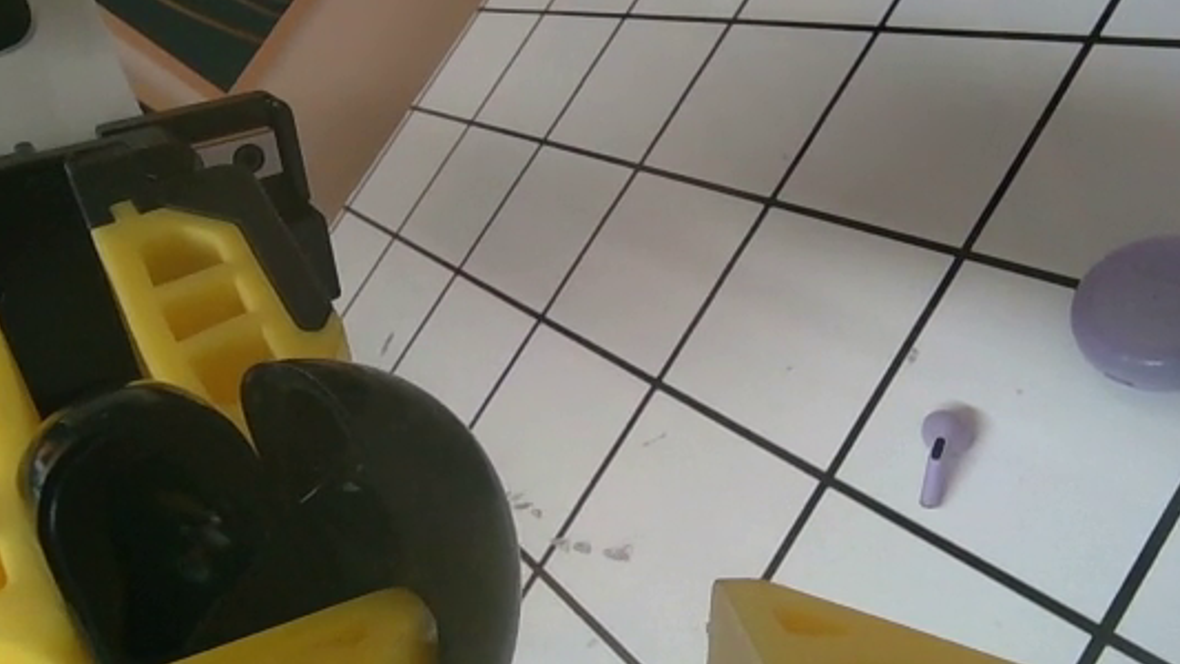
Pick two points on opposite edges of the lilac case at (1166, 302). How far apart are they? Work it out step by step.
Physical size ≈ 4.8 cm
Edge pixels: (1166, 235), (1166, 390)
Apparent size = 390 - 235 = 155 px
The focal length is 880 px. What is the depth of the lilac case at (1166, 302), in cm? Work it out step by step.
Distance = focal length * physical size / apparent size = 880 * 4.8 / 155 = 27.3 cm
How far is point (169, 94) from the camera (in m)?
0.688
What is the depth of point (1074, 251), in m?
0.303
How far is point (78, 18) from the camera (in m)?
0.144
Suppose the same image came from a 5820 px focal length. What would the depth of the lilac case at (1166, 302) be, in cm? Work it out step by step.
Distance = focal length * physical size / apparent size = 5820 * 4.8 / 155 = 180.2 cm
